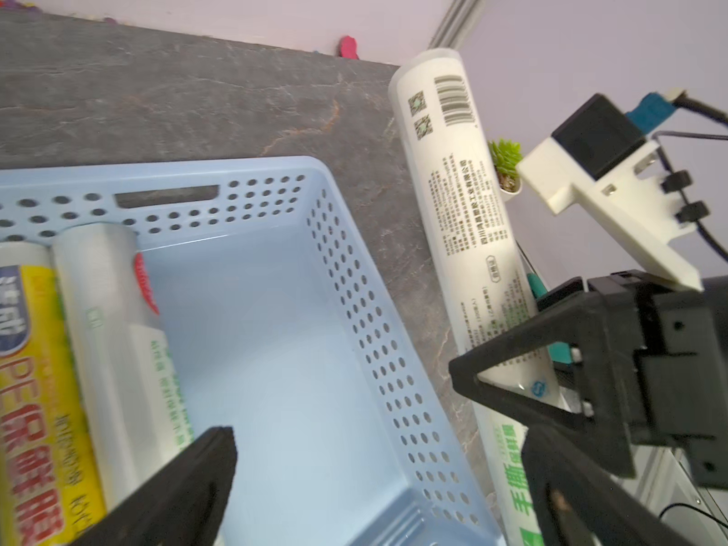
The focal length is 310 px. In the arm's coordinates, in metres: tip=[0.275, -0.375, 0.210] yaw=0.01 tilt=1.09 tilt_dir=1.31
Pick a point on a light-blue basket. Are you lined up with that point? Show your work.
Light-blue basket: pixel (298, 362)
Spot straight below the gripper: (261, 460)
Offset right in the image ≈ 0.020 m
Offset up in the image ≈ 0.073 m
Image right, in the arm's axes = (cos(yaw), sin(yaw)) = (cos(0.01), sin(0.01)) = (1.000, 0.010)
Image up, in the arm's axes = (-sin(yaw), cos(yaw)) = (-0.010, 1.000)
Move = offset right × image right + offset up × image up = 0.020 × (1.000, 0.010) + 0.073 × (-0.010, 1.000) = (0.019, 0.073) m
New position = tip + move = (0.275, -0.375) + (0.019, 0.073) = (0.294, -0.302) m
Length of the move = √(0.019² + 0.073²) = 0.075 m
Lined up (within 0.02 m)? 0.075 ≥ 0.02, so no
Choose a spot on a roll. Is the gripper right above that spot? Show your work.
Roll: pixel (137, 414)
Spot straight below the gripper: (261, 460)
Offset right in the image ≈ -0.085 m
Offset up in the image ≈ 0.021 m
Image right, in the arm's axes = (cos(yaw), sin(yaw)) = (cos(0.01), sin(0.01)) = (1.000, 0.010)
Image up, in the arm's axes = (-sin(yaw), cos(yaw)) = (-0.010, 1.000)
Move = offset right × image right + offset up × image up = -0.085 × (1.000, 0.010) + 0.021 × (-0.010, 1.000) = (-0.085, 0.020) m
New position = tip + move = (0.275, -0.375) + (-0.085, 0.020) = (0.190, -0.355) m
Length of the move = √((-0.085)² + 0.020²) = 0.087 m
Lined up (within 0.02 m)? 0.087 ≥ 0.02, so no
